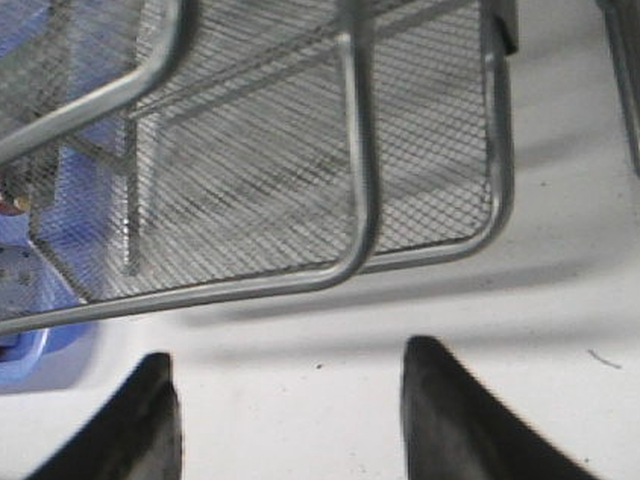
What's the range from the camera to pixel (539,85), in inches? 10.4
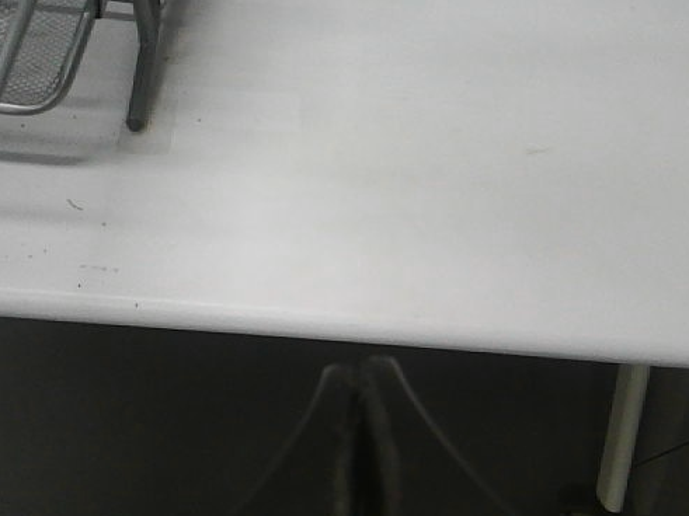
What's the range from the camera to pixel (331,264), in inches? 14.8
